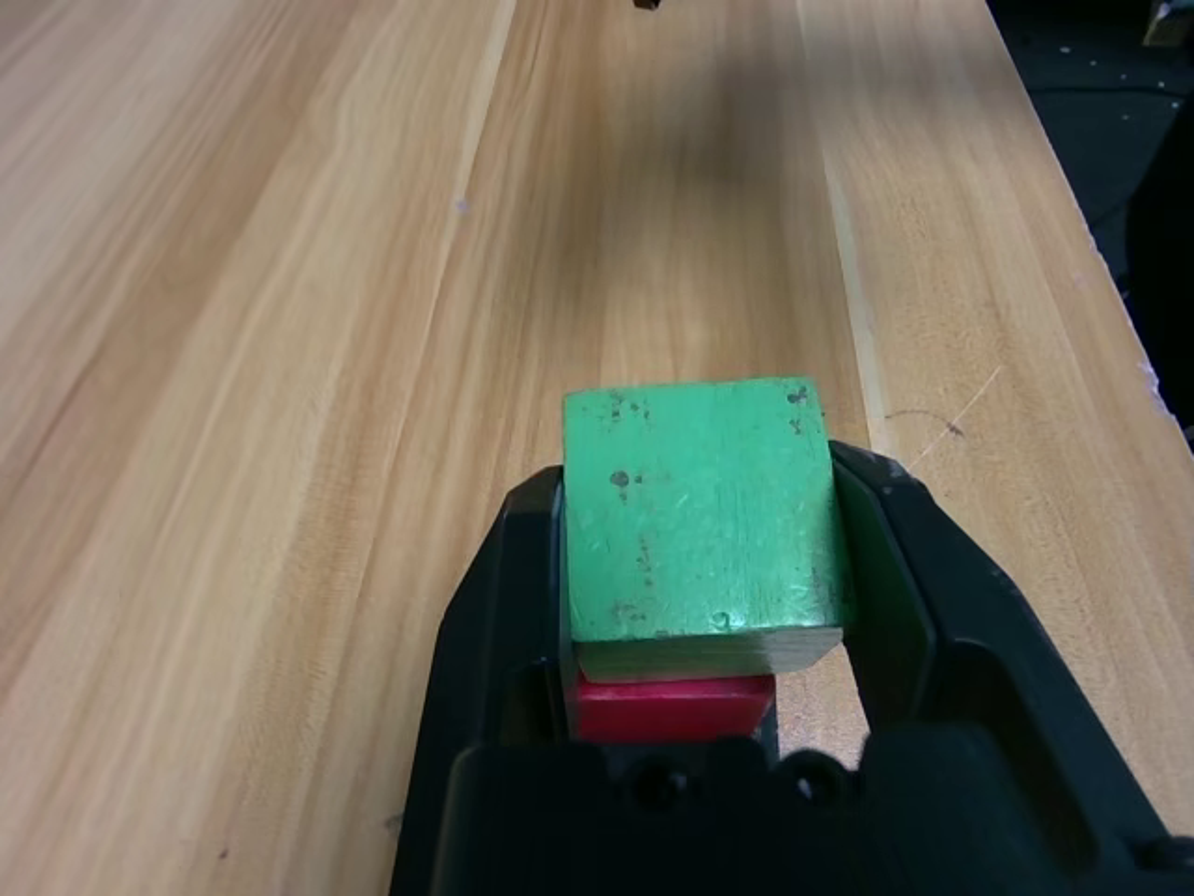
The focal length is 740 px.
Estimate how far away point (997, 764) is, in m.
0.060
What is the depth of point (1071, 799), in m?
0.064
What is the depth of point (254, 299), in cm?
24.2
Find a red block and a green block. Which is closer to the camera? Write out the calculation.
Red block: pixel (715, 708), depth ≈ 13.0 cm
Green block: pixel (702, 527), depth ≈ 10.9 cm
Depths: 10.9 < 13.0
Closer: green block
